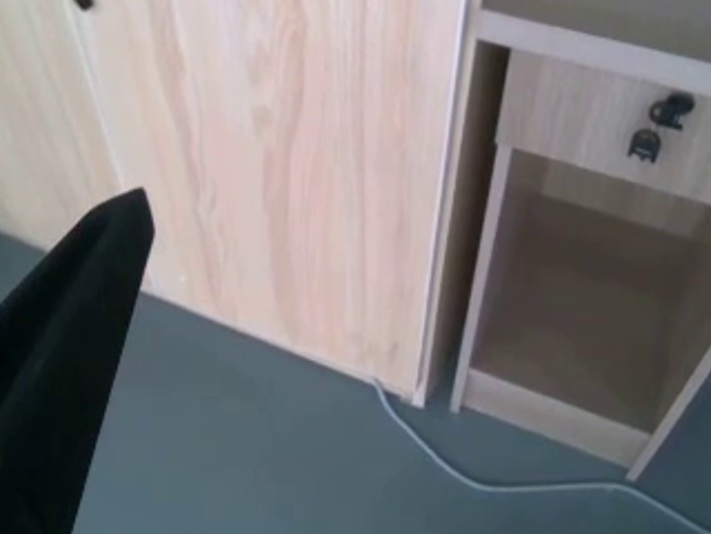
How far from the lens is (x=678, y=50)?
1.839ft

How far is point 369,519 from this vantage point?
1.010m

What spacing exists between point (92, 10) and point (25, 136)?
11.36 inches

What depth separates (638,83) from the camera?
590 mm

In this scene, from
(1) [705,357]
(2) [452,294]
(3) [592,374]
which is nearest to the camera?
(1) [705,357]

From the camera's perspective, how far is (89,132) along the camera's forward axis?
903 millimetres

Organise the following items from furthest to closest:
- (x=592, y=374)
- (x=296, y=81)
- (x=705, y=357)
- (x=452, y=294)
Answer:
1. (x=592, y=374)
2. (x=452, y=294)
3. (x=705, y=357)
4. (x=296, y=81)

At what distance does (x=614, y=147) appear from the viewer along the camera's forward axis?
643 mm

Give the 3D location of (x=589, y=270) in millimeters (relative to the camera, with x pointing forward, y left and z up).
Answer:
(1117, -352, -4)

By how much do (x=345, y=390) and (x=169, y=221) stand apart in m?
0.368

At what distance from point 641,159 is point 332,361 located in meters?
0.566

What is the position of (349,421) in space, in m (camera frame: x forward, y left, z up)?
(1.090, 0.011, -0.224)

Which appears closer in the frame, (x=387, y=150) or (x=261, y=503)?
(x=387, y=150)

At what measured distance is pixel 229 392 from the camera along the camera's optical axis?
3.644 ft

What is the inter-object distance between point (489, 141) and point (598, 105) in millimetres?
177

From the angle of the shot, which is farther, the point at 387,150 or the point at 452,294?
the point at 452,294

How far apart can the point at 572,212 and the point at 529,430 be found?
1.152 feet

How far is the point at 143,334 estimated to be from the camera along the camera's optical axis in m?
1.157

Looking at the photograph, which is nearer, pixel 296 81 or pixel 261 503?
pixel 296 81

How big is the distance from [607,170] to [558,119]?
68mm

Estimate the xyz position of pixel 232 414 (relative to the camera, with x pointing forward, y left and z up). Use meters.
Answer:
(1.092, 0.183, -0.215)

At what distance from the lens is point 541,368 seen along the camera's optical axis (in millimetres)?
1021

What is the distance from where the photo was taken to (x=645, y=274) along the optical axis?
111.2 cm
